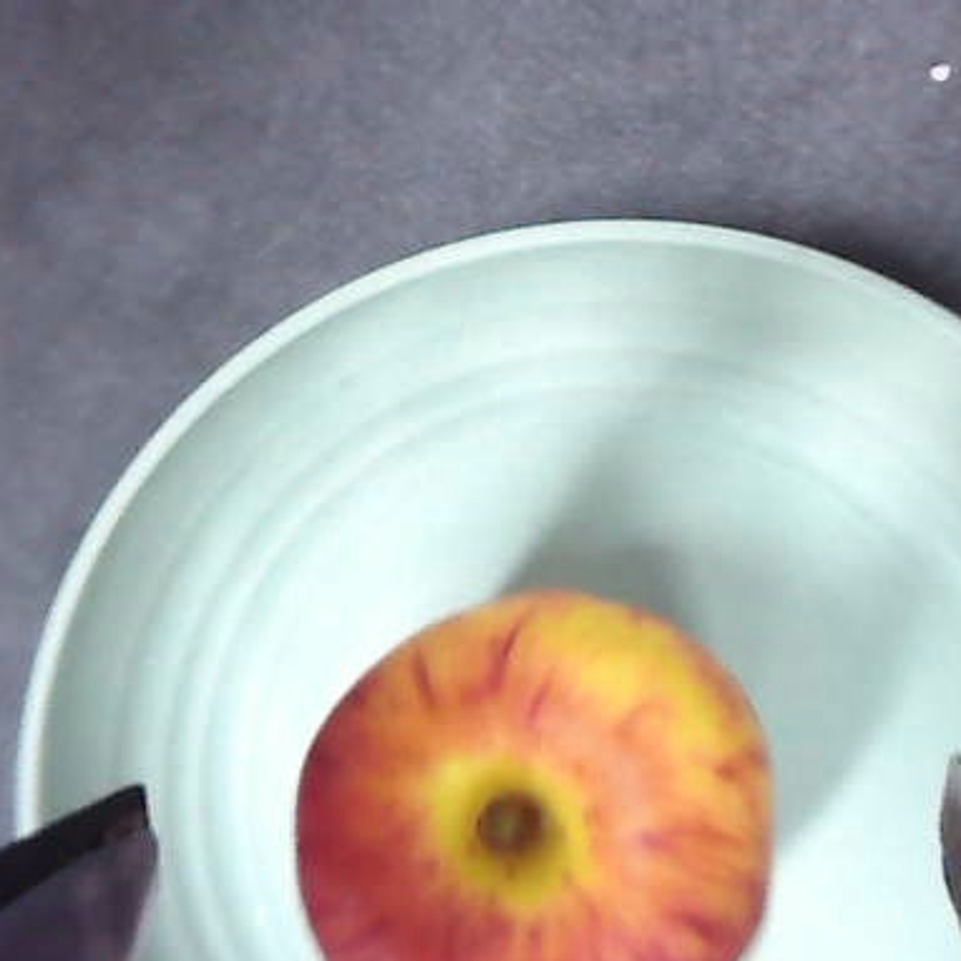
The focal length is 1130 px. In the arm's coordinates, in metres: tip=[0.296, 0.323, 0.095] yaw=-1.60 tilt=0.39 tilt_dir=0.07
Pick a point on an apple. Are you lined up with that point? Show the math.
Apple: at (532, 816)
Spot straight below the gripper: (563, 802)
Offset right in the image ≈ -0.004 m
Offset up in the image ≈ -0.003 m
Image right, in the arm's axes = (cos(yaw), sin(yaw)) = (cos(-1.60), sin(-1.60)) = (-0.029, -1.000)
Image up, in the arm's axes = (-sin(yaw), cos(yaw)) = (1.000, -0.029)
Move = offset right × image right + offset up × image up = -0.004 × (-0.029, -1.000) + (-0.003) × (1.000, -0.029) = (-0.003, 0.004) m
New position = tip + move = (0.296, 0.323) + (-0.003, 0.004) = (0.293, 0.327) m
Distance to move = √((-0.003)² + 0.004²) = 0.005 m
Lined up (within 0.02 m)? 0.005 < 0.02, so yes
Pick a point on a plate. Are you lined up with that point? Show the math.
Plate: at (723, 428)
Spot straight below the gripper: (563, 802)
Offset right in the image ≈ 0.026 m
Offset up in the image ≈ 0.058 m
Image right, in the arm's axes = (cos(yaw), sin(yaw)) = (cos(-1.60), sin(-1.60)) = (-0.029, -1.000)
Image up, in the arm's axes = (-sin(yaw), cos(yaw)) = (1.000, -0.029)
Move = offset right × image right + offset up × image up = 0.026 × (-0.029, -1.000) + 0.058 × (1.000, -0.029) = (0.057, -0.028) m
New position = tip + move = (0.296, 0.323) + (0.057, -0.028) = (0.353, 0.295) m
Distance to move = √(0.057² + (-0.028)²) = 0.064 m
Lined up (within 0.02 m)? 0.064 ≥ 0.02, so no
